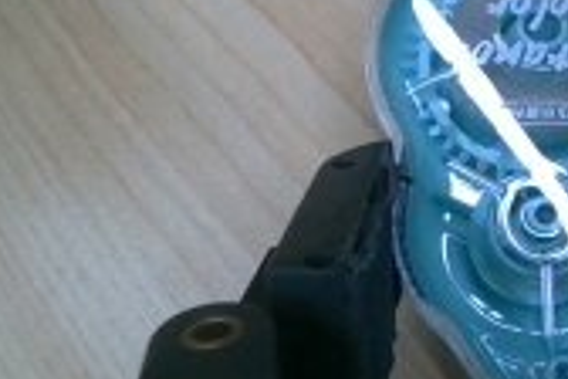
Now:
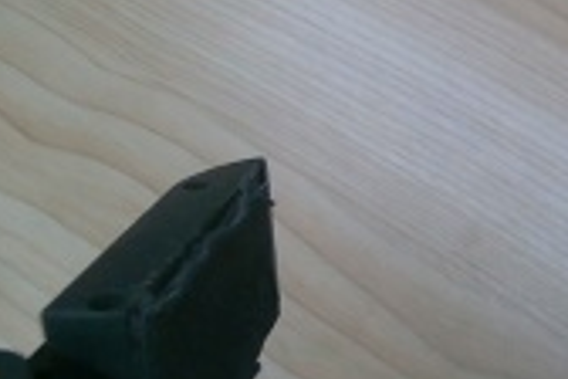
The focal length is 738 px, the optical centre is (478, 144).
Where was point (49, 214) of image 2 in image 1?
[293, 43]
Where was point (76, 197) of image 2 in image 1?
[333, 28]
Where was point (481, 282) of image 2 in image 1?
out of view
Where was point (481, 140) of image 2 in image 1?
out of view
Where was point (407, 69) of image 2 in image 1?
out of view
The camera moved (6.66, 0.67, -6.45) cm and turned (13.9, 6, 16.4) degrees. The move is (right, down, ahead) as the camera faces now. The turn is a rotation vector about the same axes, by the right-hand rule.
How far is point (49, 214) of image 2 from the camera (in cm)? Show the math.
Match in image 1: (293, 43)
Lens distortion: small
With the camera's turn undone = (293, 43) rotated by (-13.9, -6, -16.4) degrees = (212, 290)
Shift in x = 212 - 49 = 163 px
Pixels from centre = 212 - 478 = -266 px
Depth = (focal length * move right - pixels from centre * move ahead) / shift = (738 * 6.66 - (-266) * (-6.45)) / 163 = (4915.08 - 1715.7) / 163 = 3199.38 / 163 = 19.6 cm
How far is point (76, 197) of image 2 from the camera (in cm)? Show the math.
Match in image 1: (333, 28)
Lens distortion: small
With the camera's turn undone = (333, 28) rotated by (-13.9, -6, -16.4) degrees = (250, 263)
Shift in x = 250 - 76 = 174 px
Pixels from centre = 250 - 478 = -228 px
Depth = (focal length * move right - pixels from centre * move ahead) / shift = (738 * 6.66 - (-228) * (-6.45)) / 174 = (4915.08 - 1470.6) / 174 = 3444.48 / 174 = 19.8 cm
